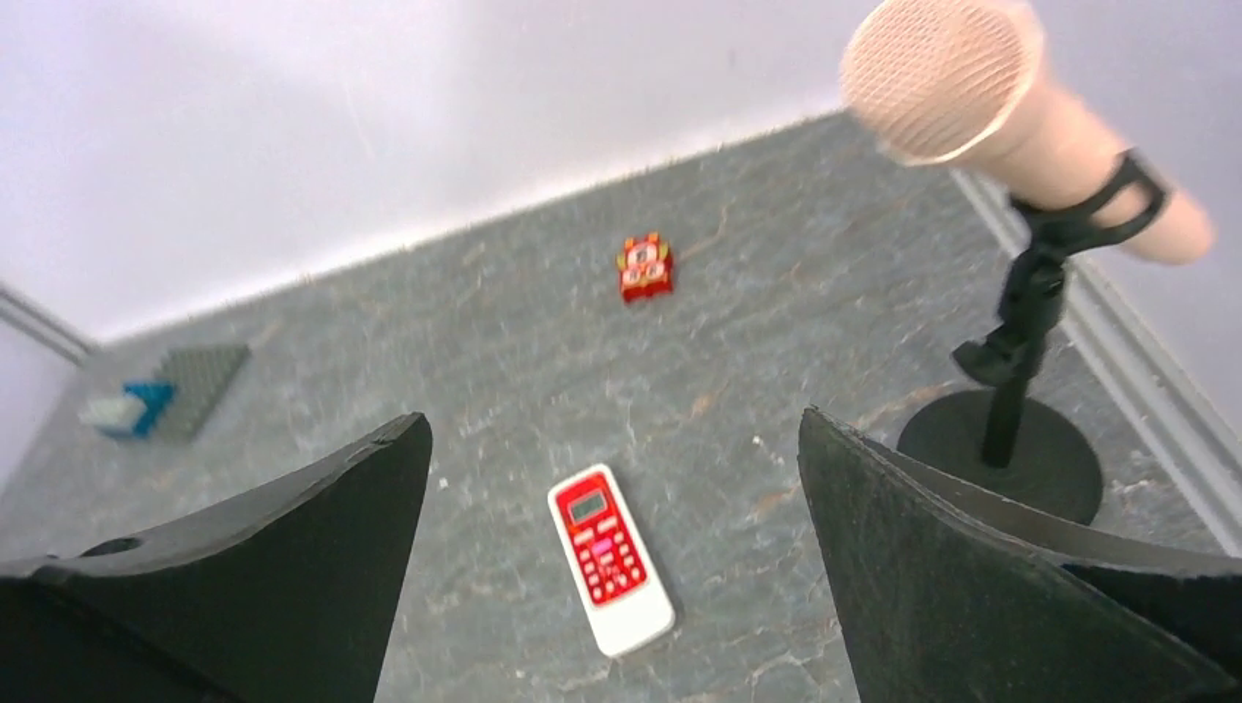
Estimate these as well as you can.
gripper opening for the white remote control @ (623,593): 5 cm
